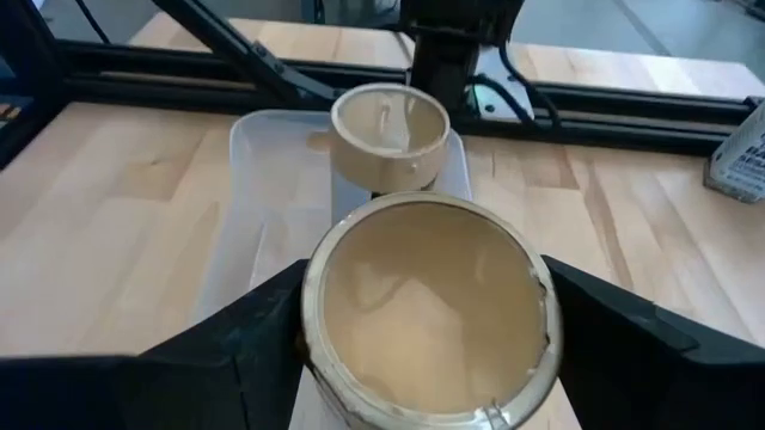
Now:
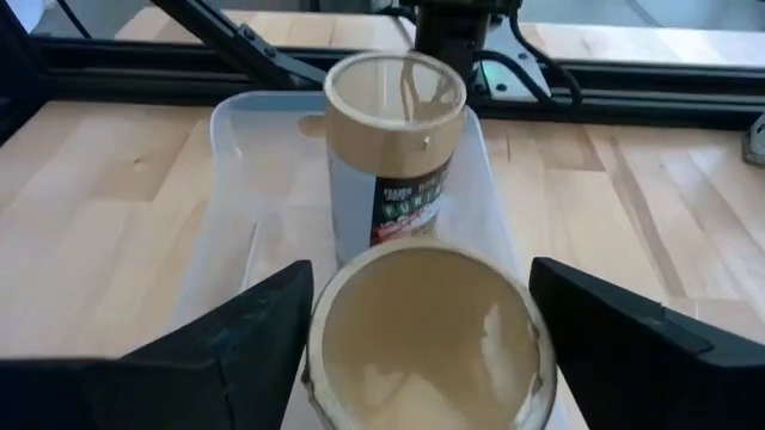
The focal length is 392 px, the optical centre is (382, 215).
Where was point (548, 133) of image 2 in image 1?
[530, 151]
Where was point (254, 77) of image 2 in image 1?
[262, 87]
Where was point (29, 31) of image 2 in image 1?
[55, 35]
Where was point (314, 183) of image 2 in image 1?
[316, 190]
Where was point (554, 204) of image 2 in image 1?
[530, 218]
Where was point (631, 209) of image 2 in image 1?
[599, 225]
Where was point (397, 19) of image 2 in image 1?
[397, 35]
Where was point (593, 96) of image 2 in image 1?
[572, 119]
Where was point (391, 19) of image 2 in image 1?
[392, 35]
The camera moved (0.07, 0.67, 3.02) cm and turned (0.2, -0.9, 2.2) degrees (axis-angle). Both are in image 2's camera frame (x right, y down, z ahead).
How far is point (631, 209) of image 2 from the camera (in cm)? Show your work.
Match in image 1: (599, 225)
Lens distortion: small
Without the rotation = (599, 225) rotated by (-0.2, 0.9, -2.2) degrees = (607, 218)
Parallax in x = 607 - 631 = -24 px
Pixels from centre = 607 - 382 = 225 px
Depth = (focal length * move right - pixels from centre * move ahead) / parallax = (392 * 0.07 - 225 * 3.02) / (-24) = (27.44 - 679.5) / (-24) = -652.06 / (-24) = 27.2 cm
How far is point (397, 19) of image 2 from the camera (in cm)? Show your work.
Match in image 1: (397, 35)
Lens distortion: small
Without the rotation = (397, 35) rotated by (-0.2, 0.9, -2.2) degrees = (396, 36)
Parallax in y = 36 - 19 = 17 px
Pixels from centre = 36 - 215 = -179 px
Depth = (focal length * move down - pixels from centre * move ahead) / parallax = (392 * 0.67 - (-179) * 3.02) / 17 = (262.64 - (-540.58)) / 17 = 803.22 / 17 = 47.2 cm
